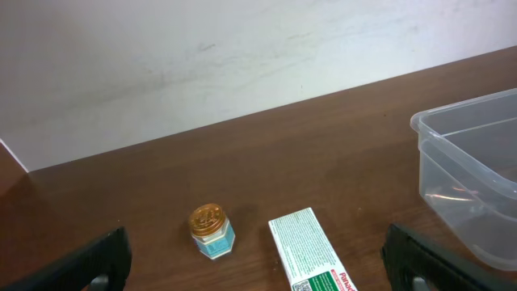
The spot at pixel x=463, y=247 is 0.0 centimeters above the table.
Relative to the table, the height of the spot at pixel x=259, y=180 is 0.0 centimeters.
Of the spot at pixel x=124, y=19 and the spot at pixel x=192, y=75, the spot at pixel x=124, y=19 is higher.
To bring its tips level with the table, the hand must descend 17.1 centimeters.
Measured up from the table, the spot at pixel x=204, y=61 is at 14.5 centimeters.
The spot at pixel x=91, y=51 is 22.2 centimeters above the table.
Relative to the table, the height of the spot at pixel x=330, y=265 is 3.3 centimeters.
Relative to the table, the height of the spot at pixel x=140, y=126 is 4.3 centimeters.
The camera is 24.7 centimeters above the table.
